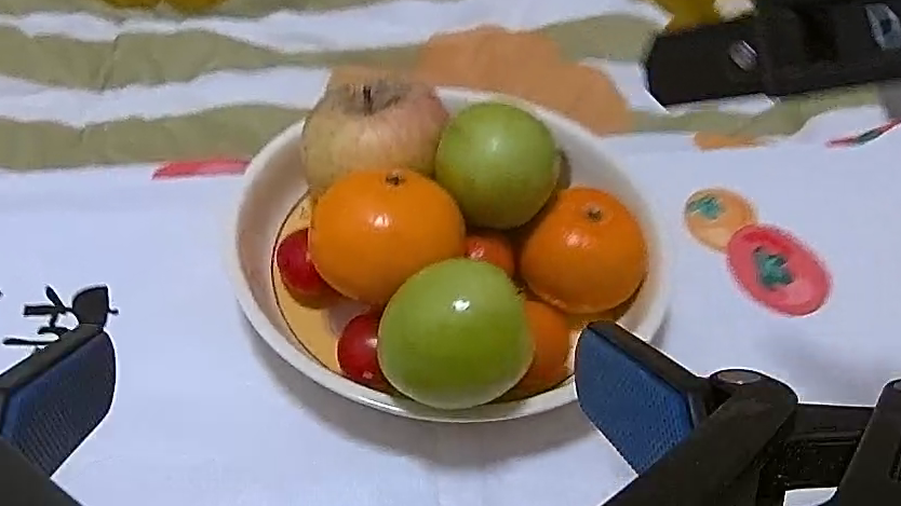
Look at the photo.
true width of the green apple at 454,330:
5.1 cm
